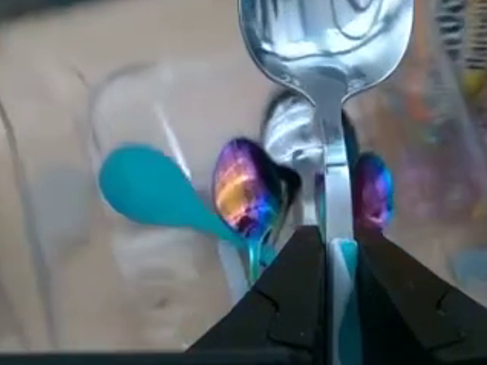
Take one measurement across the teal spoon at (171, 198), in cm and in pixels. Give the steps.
Real size ≈ 7.1 cm
Edge pixels: (102, 164), (231, 228)
Apparent size = √((231 − 102)² + (228 − 164)²) = 144 px
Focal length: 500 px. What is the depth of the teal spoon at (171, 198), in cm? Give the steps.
Distance from the camera = focal length × real size ÷ apparent size = 500 × 7.1 ÷ 144 = 24.7 cm
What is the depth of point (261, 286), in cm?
7.6
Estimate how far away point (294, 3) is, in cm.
11.1
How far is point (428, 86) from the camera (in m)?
0.253
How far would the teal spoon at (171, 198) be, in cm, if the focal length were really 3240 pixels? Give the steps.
Distance from the camera = focal length × real size ÷ apparent size = 3240 × 7.1 ÷ 144 = 159.8 cm
